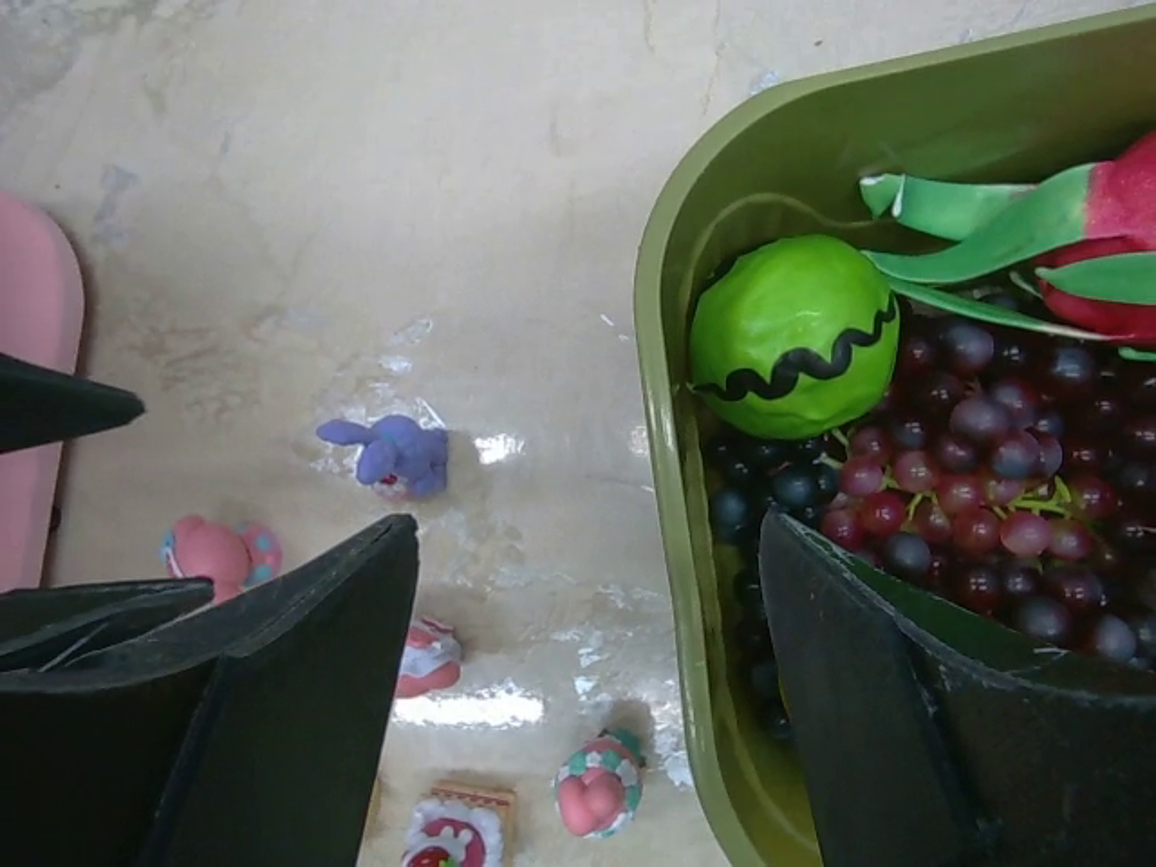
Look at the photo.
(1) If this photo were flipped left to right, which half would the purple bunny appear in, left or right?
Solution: Right.
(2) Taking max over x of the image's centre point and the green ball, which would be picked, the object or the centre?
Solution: The object.
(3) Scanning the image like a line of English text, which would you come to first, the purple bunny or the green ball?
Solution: The purple bunny.
